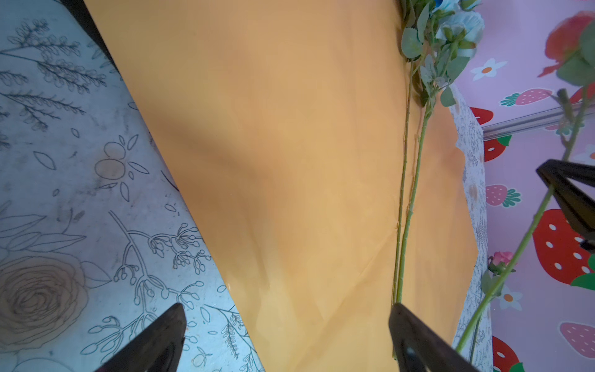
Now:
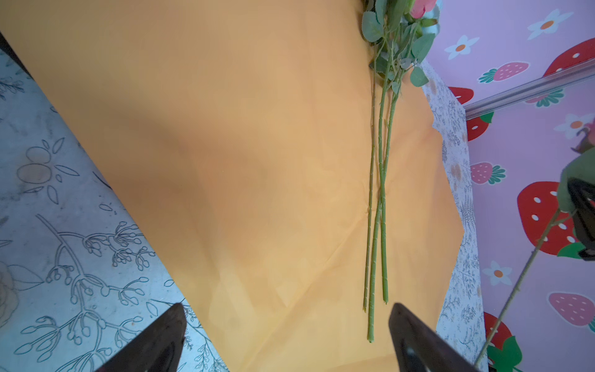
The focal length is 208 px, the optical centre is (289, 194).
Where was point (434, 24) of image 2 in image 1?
[472, 48]
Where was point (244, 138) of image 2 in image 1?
[295, 146]
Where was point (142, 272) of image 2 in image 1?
[198, 276]
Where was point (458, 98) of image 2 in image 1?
[478, 118]
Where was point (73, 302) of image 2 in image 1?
[136, 303]
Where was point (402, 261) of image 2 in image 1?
[424, 279]
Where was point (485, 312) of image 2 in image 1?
[494, 336]
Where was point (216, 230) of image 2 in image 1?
[267, 238]
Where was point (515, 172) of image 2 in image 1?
[530, 197]
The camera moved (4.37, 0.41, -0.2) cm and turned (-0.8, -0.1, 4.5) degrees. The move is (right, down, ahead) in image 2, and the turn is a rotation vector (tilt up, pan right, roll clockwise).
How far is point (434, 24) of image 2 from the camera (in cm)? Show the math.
Same point in image 1: (472, 48)
Lens distortion: small, but non-square pixels can throw off triangulation
Depth by eye ≈ 34.5 cm
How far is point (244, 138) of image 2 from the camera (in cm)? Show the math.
Same point in image 1: (295, 146)
Lens distortion: small
Without the rotation = (295, 146) rotated by (0.8, 0.1, -4.5) degrees = (291, 143)
Parallax in x = 291 − 244 = 47 px
Pixels from centre = 291 − 289 = 2 px
Depth = (focal length × move right − pixels from centre × move ahead) ÷ parallax = (208 × 4.37 − 2 × (-0.2)) ÷ 47 = (908.96 − (-0.4)) ÷ 47 = 909.36 ÷ 47 = 19.3 cm
